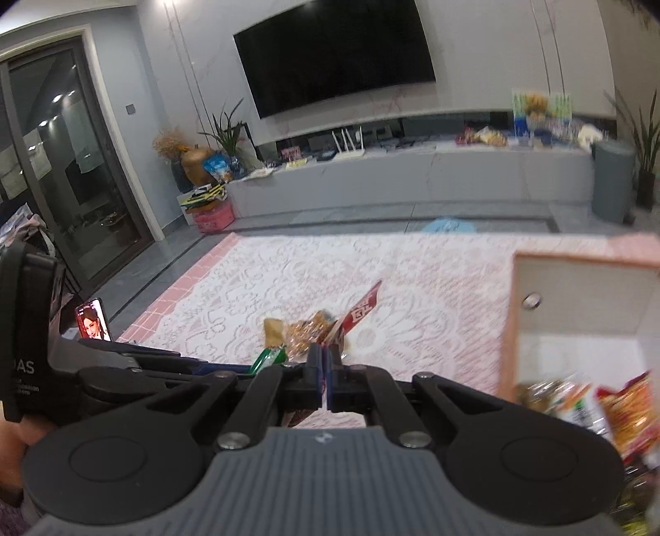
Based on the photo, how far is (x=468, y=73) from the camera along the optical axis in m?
1.32

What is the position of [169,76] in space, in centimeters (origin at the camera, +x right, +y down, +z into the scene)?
(-133.8, -174.3, 199.5)

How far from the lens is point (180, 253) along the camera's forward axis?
2141 millimetres

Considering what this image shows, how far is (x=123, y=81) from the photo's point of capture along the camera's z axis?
75.29 inches

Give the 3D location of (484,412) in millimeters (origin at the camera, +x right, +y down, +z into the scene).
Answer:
(42, 35, 68)

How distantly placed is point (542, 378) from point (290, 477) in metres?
0.35

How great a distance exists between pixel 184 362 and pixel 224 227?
7.231 feet

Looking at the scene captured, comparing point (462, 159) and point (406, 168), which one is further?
point (406, 168)

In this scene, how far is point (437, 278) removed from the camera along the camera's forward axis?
47.4 cm

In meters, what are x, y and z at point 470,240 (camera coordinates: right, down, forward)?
(0.274, -0.073, 0.538)

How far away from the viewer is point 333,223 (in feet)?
5.87

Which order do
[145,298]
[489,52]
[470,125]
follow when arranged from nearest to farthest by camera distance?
[489,52]
[470,125]
[145,298]

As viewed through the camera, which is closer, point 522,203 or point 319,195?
point 522,203

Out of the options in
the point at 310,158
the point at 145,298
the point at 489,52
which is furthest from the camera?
the point at 310,158

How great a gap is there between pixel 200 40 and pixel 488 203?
7.694 feet

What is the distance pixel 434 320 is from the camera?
0.40 meters

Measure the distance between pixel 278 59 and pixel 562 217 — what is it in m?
1.87

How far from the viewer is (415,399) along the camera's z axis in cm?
8.5

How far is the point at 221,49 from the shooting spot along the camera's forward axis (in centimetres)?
172.0

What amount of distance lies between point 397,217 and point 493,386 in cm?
142.9

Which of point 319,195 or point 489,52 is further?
point 319,195

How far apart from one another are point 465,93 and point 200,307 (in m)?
1.74

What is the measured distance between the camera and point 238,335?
0.49 meters
